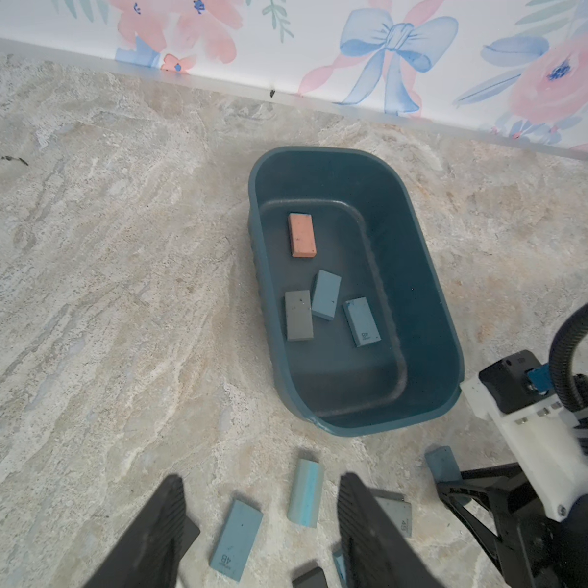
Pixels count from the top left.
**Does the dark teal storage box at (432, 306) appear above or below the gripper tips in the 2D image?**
above

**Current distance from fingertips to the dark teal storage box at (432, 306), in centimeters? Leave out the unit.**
26.1

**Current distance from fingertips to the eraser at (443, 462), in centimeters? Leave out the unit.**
29.2

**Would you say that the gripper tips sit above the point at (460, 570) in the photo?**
yes

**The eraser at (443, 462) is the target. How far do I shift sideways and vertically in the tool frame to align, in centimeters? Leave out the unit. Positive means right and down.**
17.1, 18.3

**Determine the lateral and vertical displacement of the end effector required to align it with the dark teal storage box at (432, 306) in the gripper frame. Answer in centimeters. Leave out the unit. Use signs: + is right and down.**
15.4, 5.4

